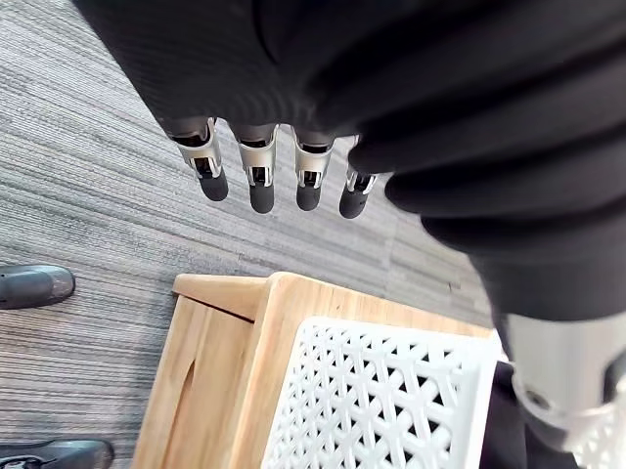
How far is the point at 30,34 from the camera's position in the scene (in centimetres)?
46.2

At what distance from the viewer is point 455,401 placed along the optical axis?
95 mm

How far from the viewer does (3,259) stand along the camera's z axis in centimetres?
43.8

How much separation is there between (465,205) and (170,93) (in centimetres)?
7.6

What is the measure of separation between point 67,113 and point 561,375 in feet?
2.224

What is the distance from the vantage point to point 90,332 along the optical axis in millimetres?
485

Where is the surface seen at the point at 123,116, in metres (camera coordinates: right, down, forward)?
(-0.346, -0.222, 0.518)

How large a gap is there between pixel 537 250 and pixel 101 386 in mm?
635

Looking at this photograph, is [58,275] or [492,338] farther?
[58,275]

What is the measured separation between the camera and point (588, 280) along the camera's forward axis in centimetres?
6.8

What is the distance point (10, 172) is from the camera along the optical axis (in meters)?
0.446

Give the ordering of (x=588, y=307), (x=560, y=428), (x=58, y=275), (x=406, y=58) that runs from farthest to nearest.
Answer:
(x=58, y=275) > (x=560, y=428) > (x=588, y=307) > (x=406, y=58)

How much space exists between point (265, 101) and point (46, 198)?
57.8 cm

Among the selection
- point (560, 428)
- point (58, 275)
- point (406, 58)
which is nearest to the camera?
point (406, 58)

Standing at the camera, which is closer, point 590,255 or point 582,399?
point 590,255

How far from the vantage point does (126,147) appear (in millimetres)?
519

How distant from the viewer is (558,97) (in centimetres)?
4.4

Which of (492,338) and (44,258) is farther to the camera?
(44,258)

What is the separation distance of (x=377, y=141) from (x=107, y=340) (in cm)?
59.7

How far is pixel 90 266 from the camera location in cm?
48.9

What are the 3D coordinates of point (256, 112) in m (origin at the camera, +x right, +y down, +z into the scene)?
(-0.017, -0.034, 0.077)

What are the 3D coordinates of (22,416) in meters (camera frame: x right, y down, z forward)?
(-0.452, 0.261, 0.436)

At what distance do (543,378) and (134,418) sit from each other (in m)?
0.623
